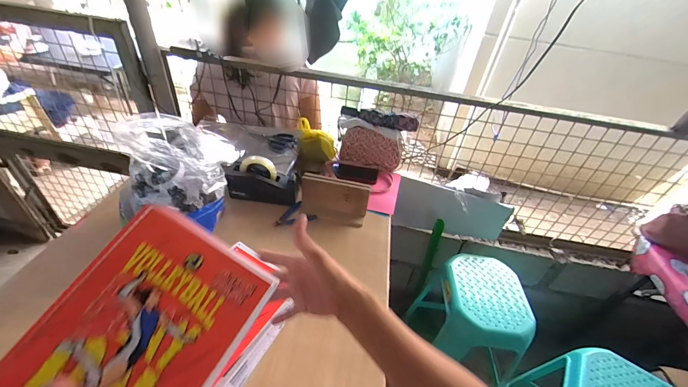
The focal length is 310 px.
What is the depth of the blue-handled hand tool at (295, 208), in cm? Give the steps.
Opposite edges: (274, 224), (317, 216)
Actual span across the line of sight ≈ 12.8 cm
Apparent span = √((317 − 274)² + (224 − 216)²) = 44 px
Depth = focal length × actual span / apparent span = 310 × 12.8 / 44 = 90.2 cm
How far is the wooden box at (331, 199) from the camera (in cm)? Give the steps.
Opposite edges: (301, 192), (367, 206)
Actual span across the line of sight ≈ 19.7 cm
Apparent span = √((367 − 301)² + (206 − 192)²) = 67 px
Depth = focal length × actual span / apparent span = 310 × 19.7 / 67 = 91.1 cm
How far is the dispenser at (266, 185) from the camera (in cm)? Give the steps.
Opposite edges: (225, 176), (299, 187)
Actual span across the line of sight ≈ 22.5 cm
Apparent span = √((299 − 225)² + (187 − 176)²) = 75 px
Depth = focal length × actual span / apparent span = 310 × 22.5 / 75 = 93.0 cm
